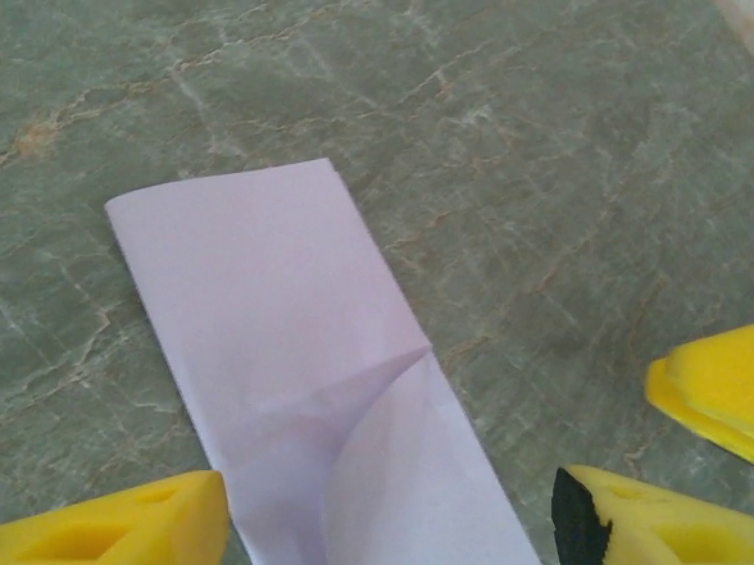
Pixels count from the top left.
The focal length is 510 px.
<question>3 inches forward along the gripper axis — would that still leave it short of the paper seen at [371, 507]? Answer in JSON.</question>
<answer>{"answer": false}</answer>
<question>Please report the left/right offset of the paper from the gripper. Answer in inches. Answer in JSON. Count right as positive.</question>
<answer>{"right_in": -0.2}</answer>
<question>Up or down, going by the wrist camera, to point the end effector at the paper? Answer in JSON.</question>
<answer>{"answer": "down"}</answer>
